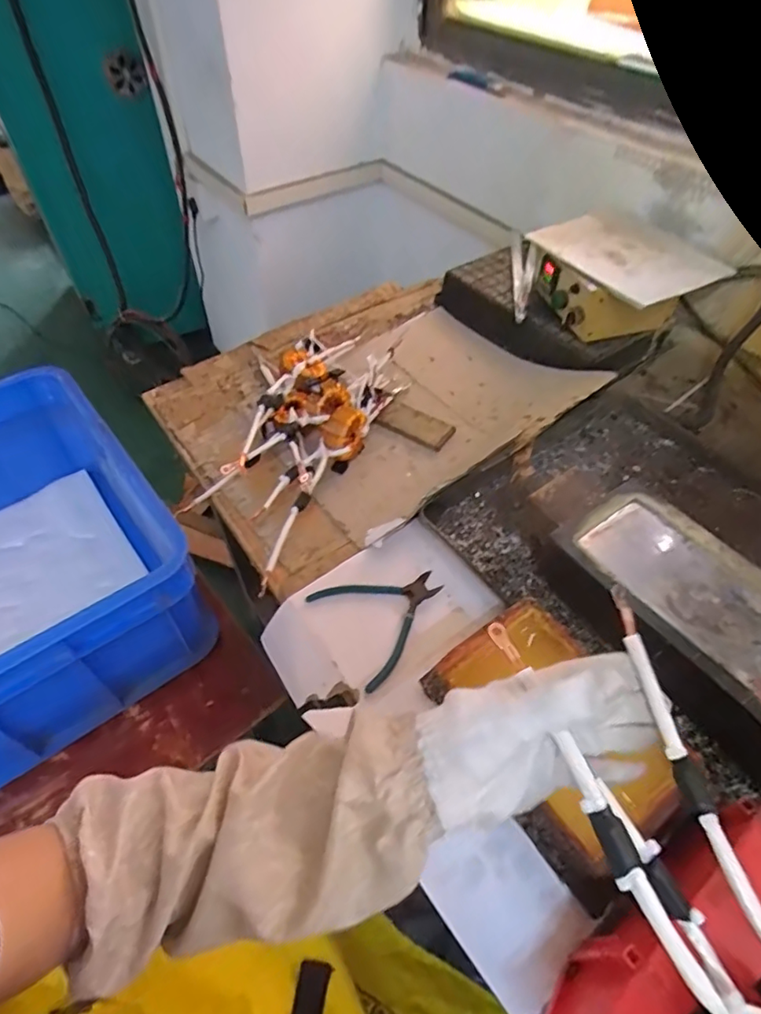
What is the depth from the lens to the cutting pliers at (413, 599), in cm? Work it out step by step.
Edge pixels: (431, 572), (365, 694)
True span across the view ≈ 15.2 cm
Span in the image = √((431 - 365)² + (694 - 572)²) = 139 px
Focal length ≈ 550 px
Depth = focal length · true span / span in the image = 550 · 15.2 / 139 = 60.1 cm
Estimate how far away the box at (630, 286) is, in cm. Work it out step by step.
Edge pixels: (552, 311), (733, 267)
True span across the view ≈ 29.4 cm
Span in the image = √((733 - 552)² + (311 - 267)²) = 186 px
Depth = focal length · true span / span in the image = 550 · 29.4 / 186 = 86.9 cm
